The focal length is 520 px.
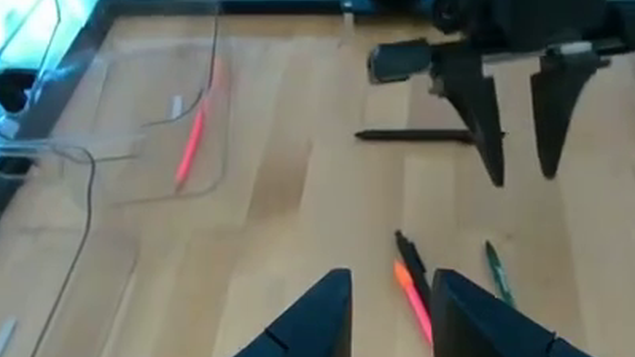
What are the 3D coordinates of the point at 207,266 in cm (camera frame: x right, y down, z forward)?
(-9.4, 7.7, 44.9)

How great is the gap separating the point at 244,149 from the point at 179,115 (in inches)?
3.61

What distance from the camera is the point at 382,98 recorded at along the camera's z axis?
55.1 cm

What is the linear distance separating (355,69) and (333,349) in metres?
0.53

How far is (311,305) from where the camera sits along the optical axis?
85 millimetres

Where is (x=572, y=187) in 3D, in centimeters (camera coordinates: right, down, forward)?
(23.1, 0.8, 45.3)

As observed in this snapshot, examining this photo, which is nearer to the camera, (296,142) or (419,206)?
(419,206)

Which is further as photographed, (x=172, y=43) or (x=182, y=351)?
(x=172, y=43)

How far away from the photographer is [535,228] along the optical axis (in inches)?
16.98

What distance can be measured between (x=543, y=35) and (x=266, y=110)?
1.091 ft

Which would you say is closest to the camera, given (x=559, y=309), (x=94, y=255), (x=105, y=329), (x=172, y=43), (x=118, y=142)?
(x=559, y=309)

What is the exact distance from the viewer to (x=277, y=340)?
72 mm

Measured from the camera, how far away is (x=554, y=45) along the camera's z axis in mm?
287

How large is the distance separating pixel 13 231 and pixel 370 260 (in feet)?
1.10

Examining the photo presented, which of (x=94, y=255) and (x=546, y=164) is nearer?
(x=546, y=164)

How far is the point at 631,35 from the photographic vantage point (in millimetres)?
298

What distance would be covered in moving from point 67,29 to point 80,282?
34.3cm

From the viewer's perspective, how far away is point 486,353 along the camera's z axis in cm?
7.3

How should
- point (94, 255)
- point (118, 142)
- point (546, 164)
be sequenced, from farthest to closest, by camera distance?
point (118, 142) → point (94, 255) → point (546, 164)

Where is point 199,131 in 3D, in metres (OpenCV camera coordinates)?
(-0.122, -0.048, 0.548)

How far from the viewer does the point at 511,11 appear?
0.902 ft

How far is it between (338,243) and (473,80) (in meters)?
0.19

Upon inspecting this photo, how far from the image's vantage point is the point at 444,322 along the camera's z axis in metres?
0.10
